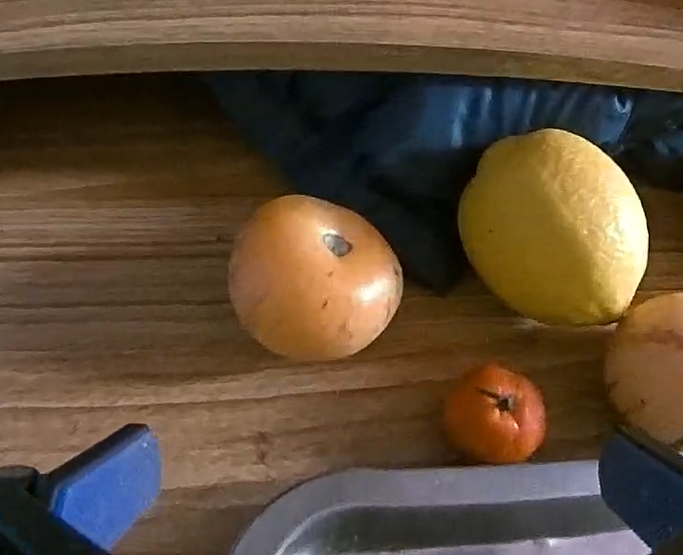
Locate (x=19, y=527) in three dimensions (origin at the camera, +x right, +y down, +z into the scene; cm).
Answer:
(-4.1, 3.2, 7.6)

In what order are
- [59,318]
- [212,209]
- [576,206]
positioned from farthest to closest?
[212,209] > [59,318] > [576,206]

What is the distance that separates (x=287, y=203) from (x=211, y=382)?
0.189ft

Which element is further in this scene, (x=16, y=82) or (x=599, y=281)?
(x=16, y=82)

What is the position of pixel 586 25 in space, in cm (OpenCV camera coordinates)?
(7.6, -7.8, 19.3)

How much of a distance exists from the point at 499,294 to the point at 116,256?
0.121 m

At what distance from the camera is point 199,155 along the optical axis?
0.770 ft

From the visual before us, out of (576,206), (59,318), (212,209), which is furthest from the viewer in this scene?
(212,209)

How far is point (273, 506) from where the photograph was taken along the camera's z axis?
6.63 inches

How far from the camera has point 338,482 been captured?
6.82 inches

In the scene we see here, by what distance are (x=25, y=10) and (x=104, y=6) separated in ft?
0.080

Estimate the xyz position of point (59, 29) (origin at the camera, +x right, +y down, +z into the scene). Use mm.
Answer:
(-79, -68, 172)

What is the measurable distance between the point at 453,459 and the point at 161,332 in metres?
0.095

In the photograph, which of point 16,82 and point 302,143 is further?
point 16,82

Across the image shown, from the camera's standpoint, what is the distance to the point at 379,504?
17.1 centimetres

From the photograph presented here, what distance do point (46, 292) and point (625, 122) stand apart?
0.200 m

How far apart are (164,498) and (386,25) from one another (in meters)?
0.146

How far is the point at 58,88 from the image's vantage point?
243 mm

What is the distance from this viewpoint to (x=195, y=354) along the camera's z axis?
20.2 cm

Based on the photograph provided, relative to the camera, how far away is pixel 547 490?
0.177 meters

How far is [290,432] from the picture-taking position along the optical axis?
194 millimetres

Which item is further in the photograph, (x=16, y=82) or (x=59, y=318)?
(x=16, y=82)

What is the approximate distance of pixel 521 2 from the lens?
194mm
